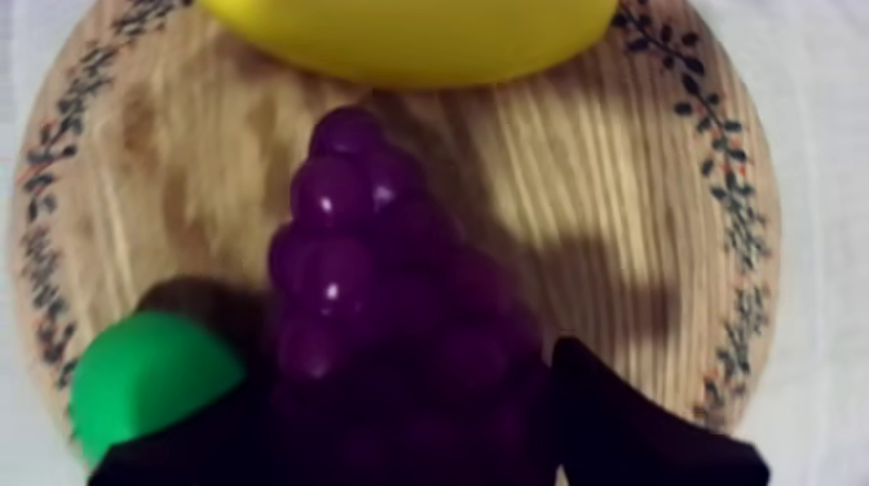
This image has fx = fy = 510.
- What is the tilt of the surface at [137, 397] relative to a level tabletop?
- 22°
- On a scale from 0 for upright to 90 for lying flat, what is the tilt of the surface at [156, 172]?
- 87°
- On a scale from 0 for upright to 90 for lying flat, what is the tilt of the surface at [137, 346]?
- 48°
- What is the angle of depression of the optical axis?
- 81°
